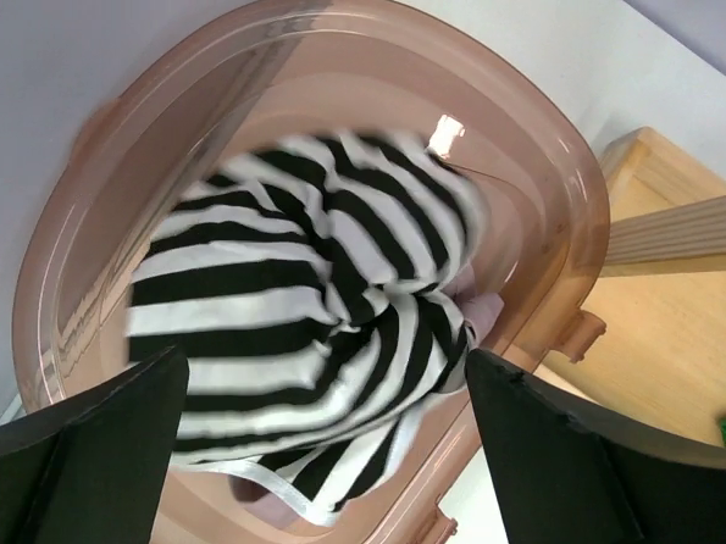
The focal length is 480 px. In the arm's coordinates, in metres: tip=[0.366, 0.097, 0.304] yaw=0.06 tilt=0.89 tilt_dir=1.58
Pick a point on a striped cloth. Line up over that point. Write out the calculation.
Striped cloth: pixel (295, 273)
Where the gripper would land: (318, 332)
Gap right in the image ≈ -0.015 m
Gap up in the image ≈ 0.037 m
Image right, in the arm's axes = (cos(yaw), sin(yaw)) = (cos(0.06), sin(0.06)) = (0.998, 0.060)
Image up, in the arm's axes = (-sin(yaw), cos(yaw)) = (-0.060, 0.998)
Move = gap right * image right + gap up * image up = -0.015 * (0.998, 0.060) + 0.037 * (-0.060, 0.998) = (-0.017, 0.036) m
Target = tip + move = (0.366, 0.097) + (-0.017, 0.036) = (0.349, 0.133) m
Distance to move = sqrt((-0.017)^2 + 0.036^2) = 0.040 m
Already lined up (within 0.02 m)? 0.040 >= 0.02, so no
